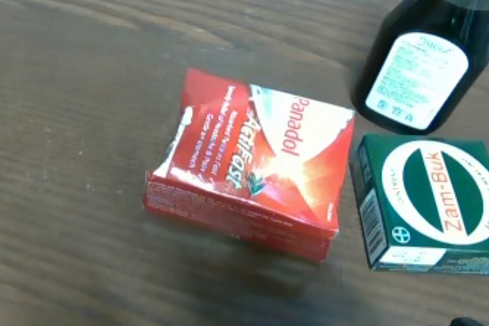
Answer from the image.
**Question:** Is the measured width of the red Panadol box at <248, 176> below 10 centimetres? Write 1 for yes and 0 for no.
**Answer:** 1

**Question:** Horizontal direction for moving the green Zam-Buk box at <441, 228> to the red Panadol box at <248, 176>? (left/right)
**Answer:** left

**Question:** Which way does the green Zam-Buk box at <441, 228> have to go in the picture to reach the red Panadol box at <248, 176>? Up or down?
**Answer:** up

